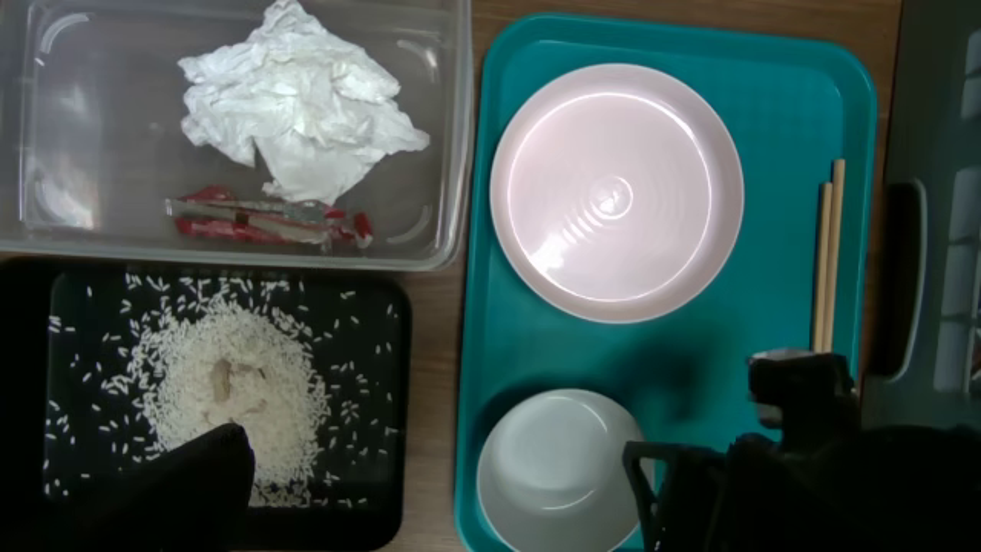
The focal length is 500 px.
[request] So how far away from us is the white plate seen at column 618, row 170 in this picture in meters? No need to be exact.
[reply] approx. 0.38 m
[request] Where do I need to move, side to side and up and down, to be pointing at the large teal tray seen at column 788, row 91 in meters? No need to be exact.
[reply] right: 0.23 m / up: 0.03 m
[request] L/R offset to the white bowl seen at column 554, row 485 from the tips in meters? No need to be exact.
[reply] right: 0.05 m
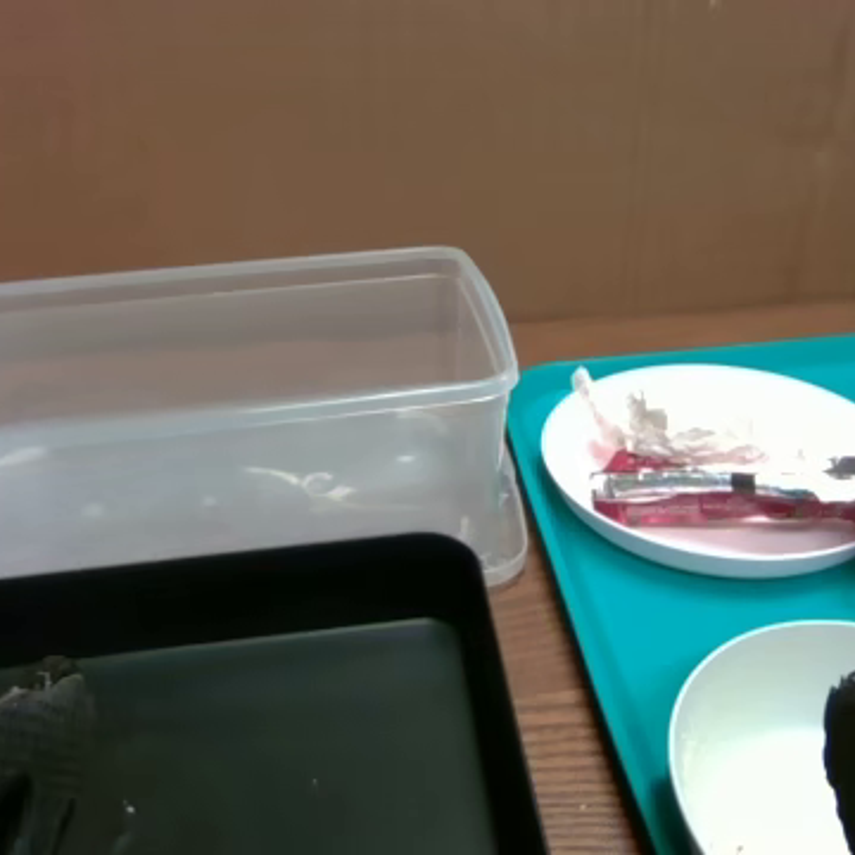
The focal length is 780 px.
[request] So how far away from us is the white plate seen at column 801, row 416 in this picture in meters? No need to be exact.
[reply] approx. 0.45 m
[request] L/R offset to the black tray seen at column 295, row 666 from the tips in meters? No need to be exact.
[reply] left: 0.07 m
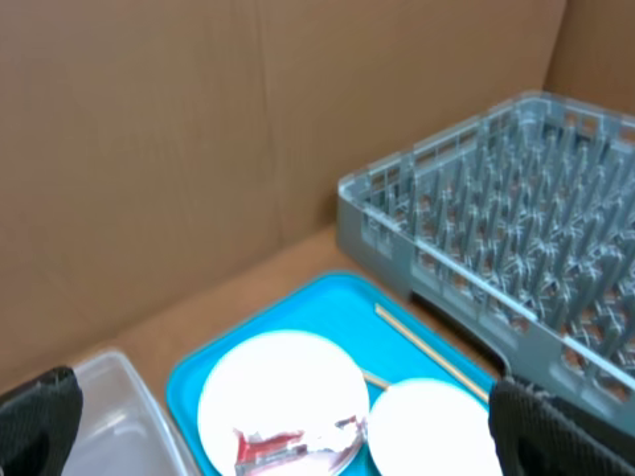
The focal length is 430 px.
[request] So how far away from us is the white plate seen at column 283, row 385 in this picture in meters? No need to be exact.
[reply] approx. 0.51 m
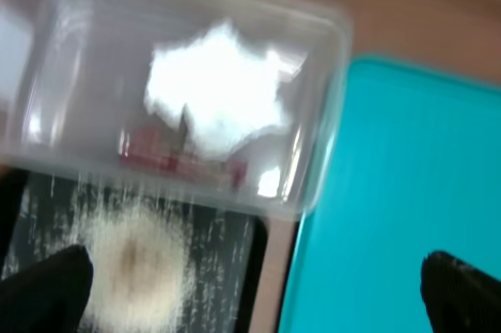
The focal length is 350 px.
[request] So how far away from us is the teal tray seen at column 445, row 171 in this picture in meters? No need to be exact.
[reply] approx. 0.42 m
